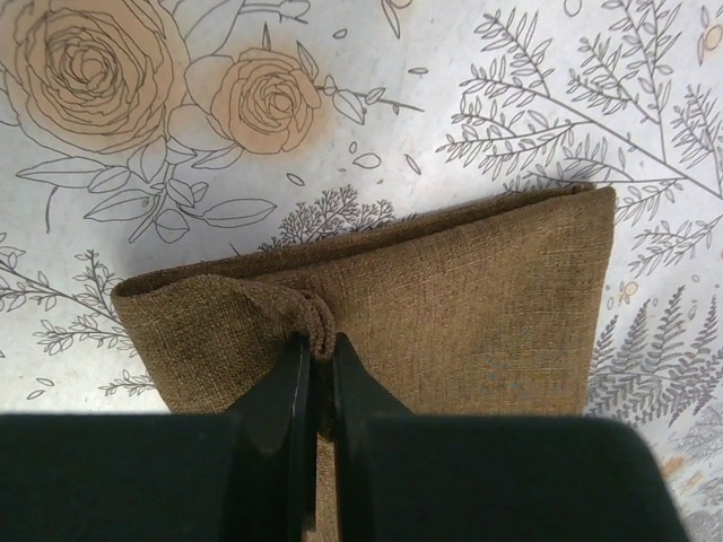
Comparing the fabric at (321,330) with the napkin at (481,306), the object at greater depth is the napkin.
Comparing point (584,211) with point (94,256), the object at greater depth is point (584,211).
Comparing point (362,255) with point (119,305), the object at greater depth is point (362,255).
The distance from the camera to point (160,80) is 11 cm.
